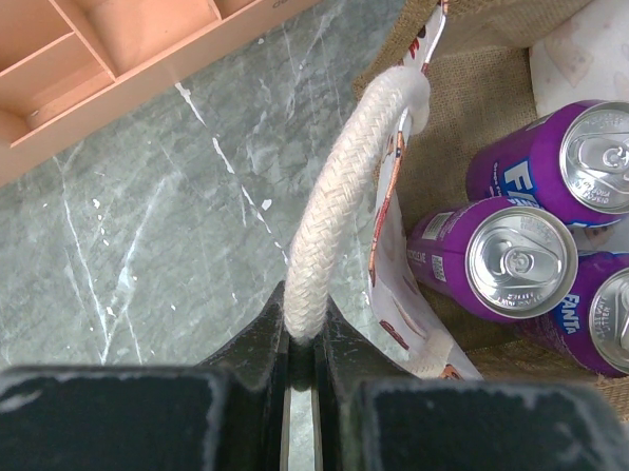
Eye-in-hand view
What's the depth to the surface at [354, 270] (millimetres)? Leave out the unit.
311

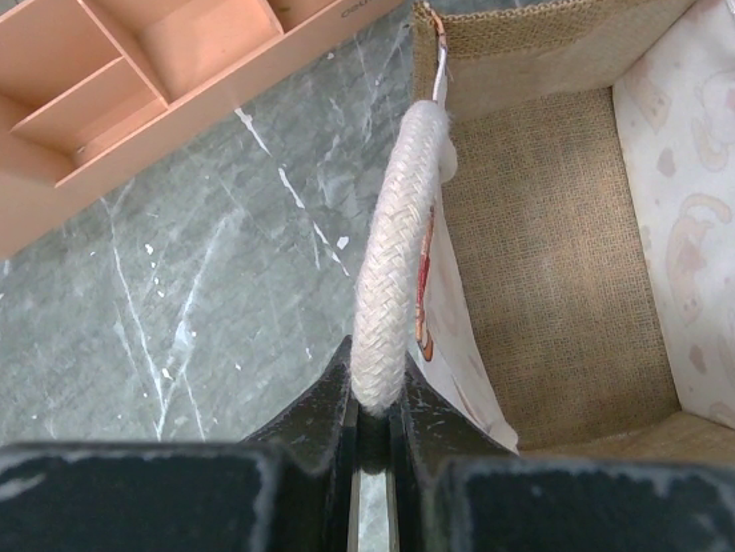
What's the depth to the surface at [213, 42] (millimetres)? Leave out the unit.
323

